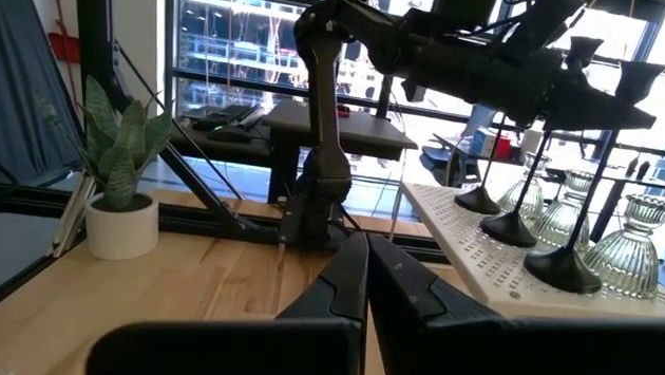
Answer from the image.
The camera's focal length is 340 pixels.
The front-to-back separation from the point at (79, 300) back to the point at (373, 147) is 56 centimetres.
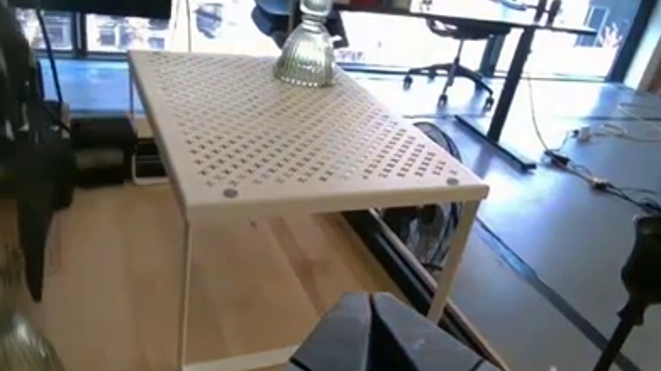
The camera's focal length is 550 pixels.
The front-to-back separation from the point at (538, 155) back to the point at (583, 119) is 77 centimetres.
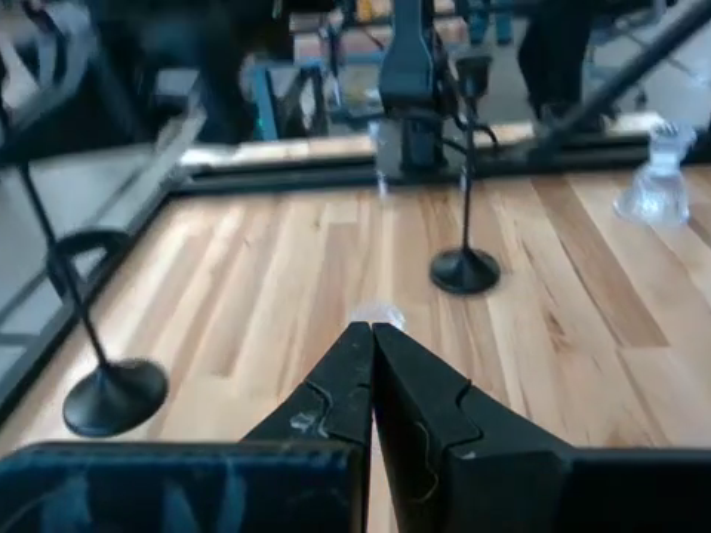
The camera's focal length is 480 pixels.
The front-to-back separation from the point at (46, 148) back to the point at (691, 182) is 35 centimetres.
